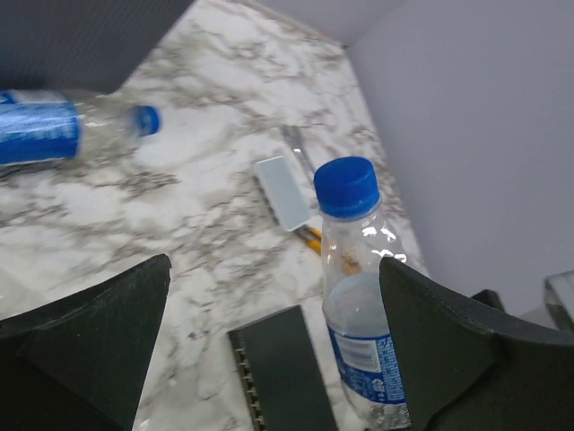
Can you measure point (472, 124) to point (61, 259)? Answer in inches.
Around 29.9 in.

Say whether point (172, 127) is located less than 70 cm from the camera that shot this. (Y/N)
Y

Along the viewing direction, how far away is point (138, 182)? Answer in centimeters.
Somewhere near 36.5 cm.

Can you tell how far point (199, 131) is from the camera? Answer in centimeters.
That's 44.6 cm.

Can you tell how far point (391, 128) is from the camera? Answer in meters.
It's roughly 0.845 m from the lens.

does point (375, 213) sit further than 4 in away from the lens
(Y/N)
Y

